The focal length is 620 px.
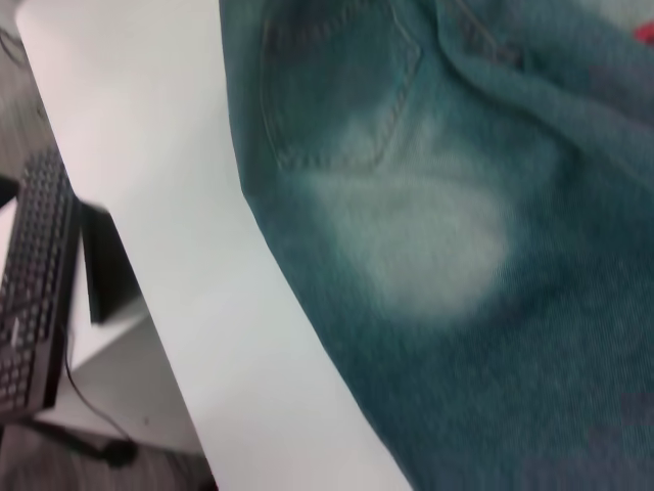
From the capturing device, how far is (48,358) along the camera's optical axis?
0.772m

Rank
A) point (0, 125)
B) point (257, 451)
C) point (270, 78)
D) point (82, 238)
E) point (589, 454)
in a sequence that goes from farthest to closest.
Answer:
point (0, 125) > point (82, 238) > point (270, 78) > point (257, 451) > point (589, 454)

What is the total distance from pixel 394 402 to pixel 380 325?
40 mm

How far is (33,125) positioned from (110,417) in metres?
1.625

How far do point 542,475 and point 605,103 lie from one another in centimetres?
17.7

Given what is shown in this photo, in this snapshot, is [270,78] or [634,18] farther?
[270,78]

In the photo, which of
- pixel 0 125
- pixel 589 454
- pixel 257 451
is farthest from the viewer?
pixel 0 125

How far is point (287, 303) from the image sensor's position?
0.358m

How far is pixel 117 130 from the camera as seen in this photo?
1.737 feet

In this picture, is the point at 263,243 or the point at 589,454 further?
the point at 263,243

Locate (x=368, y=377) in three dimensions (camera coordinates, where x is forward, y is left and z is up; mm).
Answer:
(305, -17, -65)

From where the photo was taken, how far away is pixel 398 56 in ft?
1.278

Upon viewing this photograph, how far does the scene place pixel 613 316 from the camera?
26.1cm

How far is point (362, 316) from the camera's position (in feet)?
1.057

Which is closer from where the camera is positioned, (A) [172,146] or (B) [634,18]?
(B) [634,18]

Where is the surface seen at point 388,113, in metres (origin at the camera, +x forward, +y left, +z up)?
(0.373, -0.033, 0.081)

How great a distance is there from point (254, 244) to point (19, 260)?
25.92 inches

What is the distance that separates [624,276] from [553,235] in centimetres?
3.6

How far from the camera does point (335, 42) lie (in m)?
0.426

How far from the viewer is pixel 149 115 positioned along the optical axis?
0.514m

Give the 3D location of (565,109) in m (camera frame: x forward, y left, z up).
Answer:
(0.310, -0.115, 0.068)

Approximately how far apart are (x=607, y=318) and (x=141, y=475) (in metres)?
1.381

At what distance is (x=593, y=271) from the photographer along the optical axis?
0.895 feet
